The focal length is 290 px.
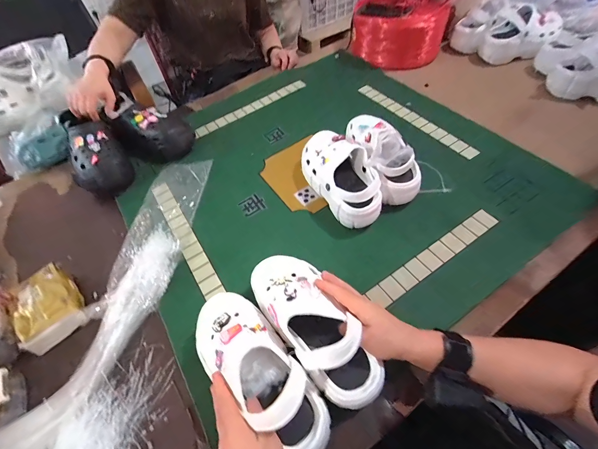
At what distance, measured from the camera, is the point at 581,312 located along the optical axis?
0.869 meters

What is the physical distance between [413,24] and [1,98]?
1190 mm

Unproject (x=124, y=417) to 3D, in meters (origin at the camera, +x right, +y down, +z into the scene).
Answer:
(-0.263, 0.292, 0.445)

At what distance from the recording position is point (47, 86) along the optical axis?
828 millimetres

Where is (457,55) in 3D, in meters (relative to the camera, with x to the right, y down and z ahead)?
(0.505, -0.538, 0.938)

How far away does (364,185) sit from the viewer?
0.607m

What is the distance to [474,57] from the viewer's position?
919mm

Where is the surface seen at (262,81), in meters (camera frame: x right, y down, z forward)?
(-0.124, -0.489, 1.006)

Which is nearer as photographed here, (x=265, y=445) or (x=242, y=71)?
(x=265, y=445)

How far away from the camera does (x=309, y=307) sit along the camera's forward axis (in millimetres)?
405

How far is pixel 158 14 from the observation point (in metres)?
0.977

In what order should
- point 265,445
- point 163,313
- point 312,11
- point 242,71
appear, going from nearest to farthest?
1. point 265,445
2. point 163,313
3. point 242,71
4. point 312,11

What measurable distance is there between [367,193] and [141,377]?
50.1cm

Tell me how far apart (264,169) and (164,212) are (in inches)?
9.89

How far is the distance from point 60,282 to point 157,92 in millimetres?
858

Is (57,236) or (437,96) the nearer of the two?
(57,236)

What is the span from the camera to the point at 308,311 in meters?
0.396

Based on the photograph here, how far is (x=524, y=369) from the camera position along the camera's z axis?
14.35 inches

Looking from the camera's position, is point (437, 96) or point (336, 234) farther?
point (437, 96)

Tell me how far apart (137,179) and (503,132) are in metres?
1.213

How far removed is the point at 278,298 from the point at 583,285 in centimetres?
90.8

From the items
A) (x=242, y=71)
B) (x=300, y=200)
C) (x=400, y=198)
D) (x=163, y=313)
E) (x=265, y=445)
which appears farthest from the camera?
(x=242, y=71)

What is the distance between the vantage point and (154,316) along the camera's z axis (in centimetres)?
53.8
